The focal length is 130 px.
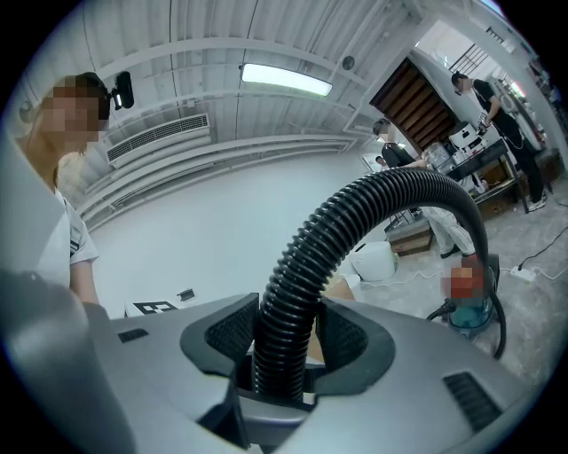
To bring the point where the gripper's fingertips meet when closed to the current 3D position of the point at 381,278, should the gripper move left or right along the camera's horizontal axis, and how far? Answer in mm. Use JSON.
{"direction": "right", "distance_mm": 1364}

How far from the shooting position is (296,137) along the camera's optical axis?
1985mm

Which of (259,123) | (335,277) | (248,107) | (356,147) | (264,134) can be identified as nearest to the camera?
(335,277)

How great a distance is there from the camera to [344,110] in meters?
2.042

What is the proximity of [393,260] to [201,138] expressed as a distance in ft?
9.929

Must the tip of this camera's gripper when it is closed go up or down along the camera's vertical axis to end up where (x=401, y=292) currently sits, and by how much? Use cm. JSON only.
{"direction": "down", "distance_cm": 64.9}

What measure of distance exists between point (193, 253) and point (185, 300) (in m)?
0.582

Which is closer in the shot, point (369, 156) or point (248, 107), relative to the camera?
point (248, 107)

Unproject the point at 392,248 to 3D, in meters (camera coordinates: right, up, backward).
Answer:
(1.960, -0.366, -2.067)

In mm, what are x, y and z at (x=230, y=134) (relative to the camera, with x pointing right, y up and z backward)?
(-837, 1431, -1700)

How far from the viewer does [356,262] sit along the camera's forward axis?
1903mm

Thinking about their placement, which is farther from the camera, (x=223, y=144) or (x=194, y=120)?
(x=223, y=144)

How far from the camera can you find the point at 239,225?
1768 mm

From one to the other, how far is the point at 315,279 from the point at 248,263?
66.07 inches

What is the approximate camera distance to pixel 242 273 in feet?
5.202

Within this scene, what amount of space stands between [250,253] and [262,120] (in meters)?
1.994

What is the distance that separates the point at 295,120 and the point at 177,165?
2.008 m

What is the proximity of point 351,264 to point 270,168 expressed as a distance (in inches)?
84.65

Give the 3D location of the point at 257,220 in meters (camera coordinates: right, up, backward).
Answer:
(-0.393, 0.118, -1.866)

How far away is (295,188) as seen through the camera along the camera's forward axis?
2235 millimetres

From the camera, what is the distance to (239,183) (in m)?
1.965

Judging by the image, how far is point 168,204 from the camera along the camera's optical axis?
1.541 meters

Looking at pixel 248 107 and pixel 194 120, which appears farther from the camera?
pixel 248 107

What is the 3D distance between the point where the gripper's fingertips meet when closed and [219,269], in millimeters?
1687

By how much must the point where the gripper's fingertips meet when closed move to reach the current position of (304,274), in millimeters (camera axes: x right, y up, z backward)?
(21, 20, 12)

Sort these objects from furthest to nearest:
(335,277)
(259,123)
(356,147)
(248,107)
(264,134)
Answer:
(356,147) → (264,134) → (259,123) → (248,107) → (335,277)

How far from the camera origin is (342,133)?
8.432ft
